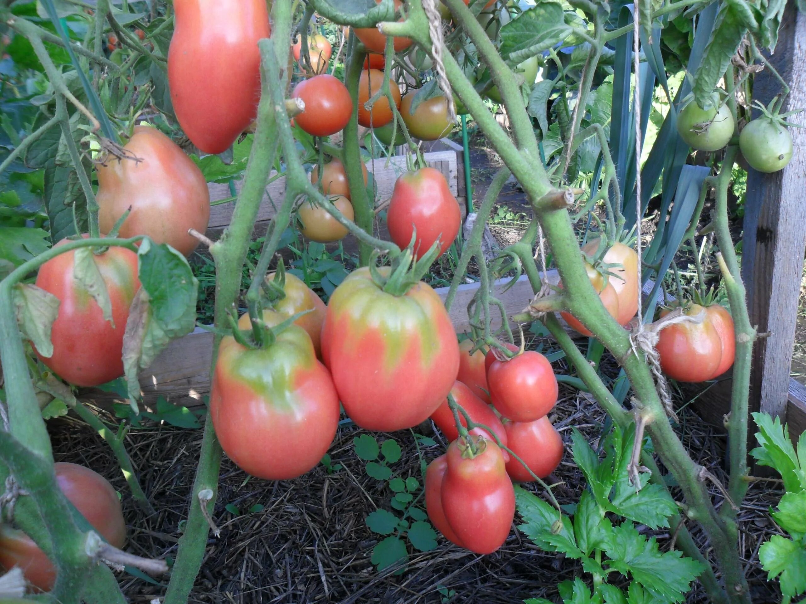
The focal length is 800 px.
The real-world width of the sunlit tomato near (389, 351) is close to 0.074 meters.
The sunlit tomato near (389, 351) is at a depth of 0.456 meters.
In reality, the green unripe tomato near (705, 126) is 0.044 meters wide.
